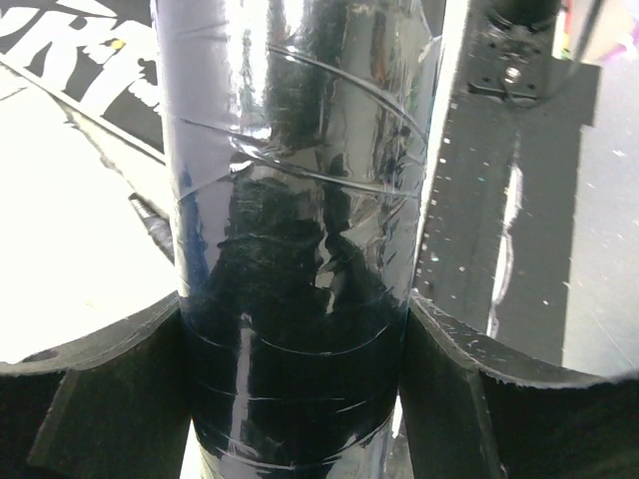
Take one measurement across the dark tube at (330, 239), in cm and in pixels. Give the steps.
True size ~ 5.8 cm
Endpoints: (175, 239), (414, 239)
Apparent size = 414 - 175 = 239 px
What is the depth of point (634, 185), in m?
0.322
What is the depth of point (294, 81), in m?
0.070
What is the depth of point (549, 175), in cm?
33.2
